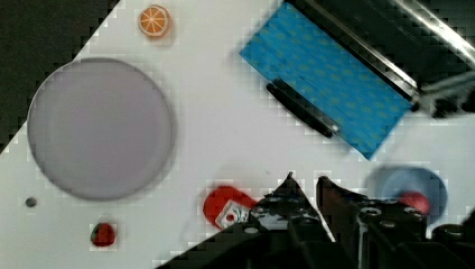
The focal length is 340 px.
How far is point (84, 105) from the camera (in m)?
0.553
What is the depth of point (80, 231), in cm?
55.7
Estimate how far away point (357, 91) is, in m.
0.556
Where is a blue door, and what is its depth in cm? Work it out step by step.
Pixel: (329, 93)
Opposite edges: (262, 28), (388, 131)
Apparent span = √((388 - 262)² + (131 - 28)²) = 163 px
Real span ≈ 26.2 cm
Distance = focal length × real span / apparent span = 340 × 26.2 / 163 = 54.7 cm
